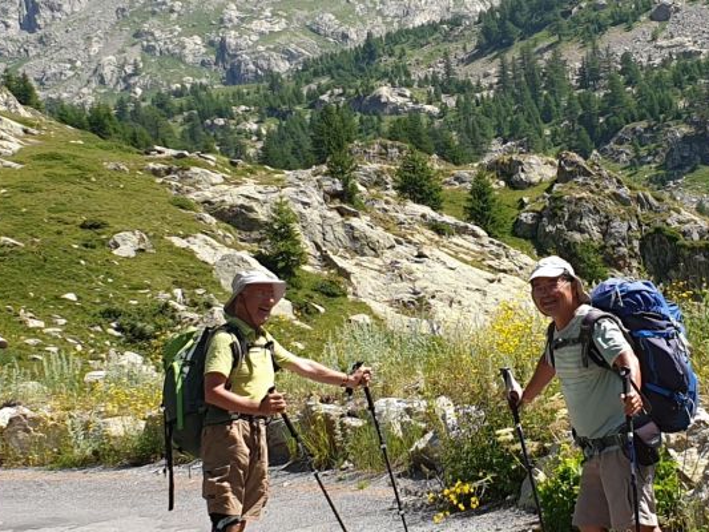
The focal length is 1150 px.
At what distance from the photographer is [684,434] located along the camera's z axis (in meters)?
6.45

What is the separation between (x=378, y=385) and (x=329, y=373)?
168 inches

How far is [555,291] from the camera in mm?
4817

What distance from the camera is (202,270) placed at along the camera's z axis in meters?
41.9

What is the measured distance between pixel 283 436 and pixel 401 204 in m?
56.0

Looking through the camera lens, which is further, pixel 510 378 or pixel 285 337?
pixel 285 337

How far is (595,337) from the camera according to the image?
4.59 metres

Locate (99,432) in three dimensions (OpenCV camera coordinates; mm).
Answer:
(-2341, 1561, 11075)

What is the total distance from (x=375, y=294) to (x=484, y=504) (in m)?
39.2

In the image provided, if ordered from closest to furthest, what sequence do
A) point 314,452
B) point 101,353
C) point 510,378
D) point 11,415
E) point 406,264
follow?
1. point 510,378
2. point 314,452
3. point 11,415
4. point 101,353
5. point 406,264

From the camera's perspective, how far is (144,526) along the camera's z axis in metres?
7.93

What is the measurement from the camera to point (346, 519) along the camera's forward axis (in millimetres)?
7411

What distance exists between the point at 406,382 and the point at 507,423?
2.25m

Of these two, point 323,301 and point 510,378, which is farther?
point 323,301

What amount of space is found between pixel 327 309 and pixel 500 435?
35.1 meters

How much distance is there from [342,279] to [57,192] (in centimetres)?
1154

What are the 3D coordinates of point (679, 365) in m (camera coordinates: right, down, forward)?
(1.32, 0.40, 4.56)

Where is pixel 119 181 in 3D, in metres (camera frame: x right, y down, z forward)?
(-9.68, -3.53, 49.62)

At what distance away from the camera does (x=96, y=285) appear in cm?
3832

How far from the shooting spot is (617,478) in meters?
4.68

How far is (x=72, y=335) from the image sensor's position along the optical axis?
34.2 m

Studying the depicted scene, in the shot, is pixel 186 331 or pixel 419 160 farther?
pixel 419 160

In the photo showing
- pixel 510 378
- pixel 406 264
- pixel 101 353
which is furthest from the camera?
pixel 406 264
